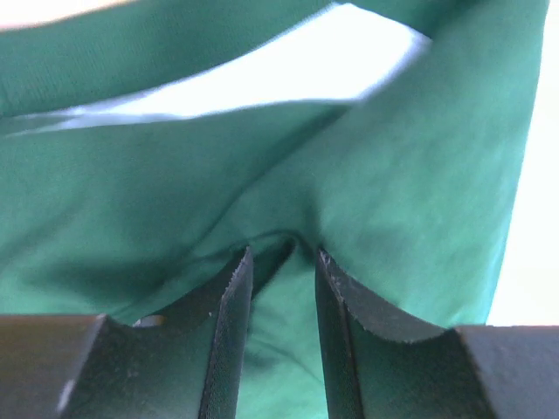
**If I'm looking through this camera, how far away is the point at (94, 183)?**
12.2 cm.

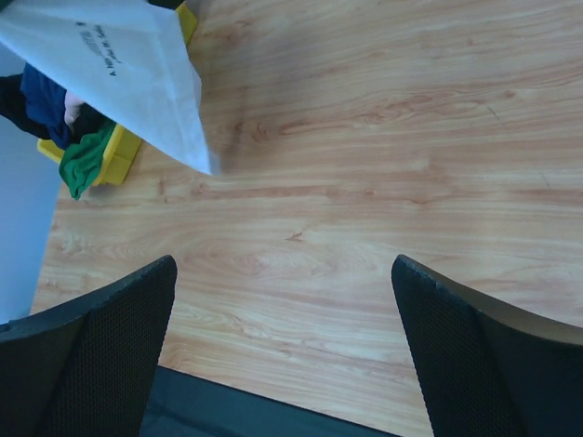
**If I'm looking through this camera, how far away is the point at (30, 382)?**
6.6 cm.

